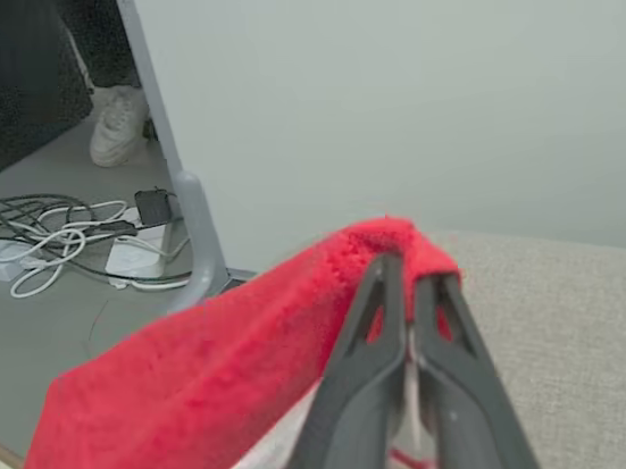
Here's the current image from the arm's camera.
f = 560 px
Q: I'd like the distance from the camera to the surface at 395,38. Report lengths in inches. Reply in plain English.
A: The distance from the camera to the surface at 395,38 is 23.0 inches.
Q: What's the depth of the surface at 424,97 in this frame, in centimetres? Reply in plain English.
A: In camera coordinates, the surface at 424,97 has a depth of 60.5 centimetres.
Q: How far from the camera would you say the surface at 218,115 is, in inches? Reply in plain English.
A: In camera coordinates, the surface at 218,115 has a depth of 28.9 inches.
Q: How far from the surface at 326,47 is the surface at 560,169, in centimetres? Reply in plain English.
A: The Euclidean distance from the surface at 560,169 to the surface at 326,47 measures 29.3 centimetres.
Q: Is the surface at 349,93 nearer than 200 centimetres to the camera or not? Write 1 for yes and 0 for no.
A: 1
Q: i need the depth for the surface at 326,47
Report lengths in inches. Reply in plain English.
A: The distance from the camera to the surface at 326,47 is 24.5 inches.
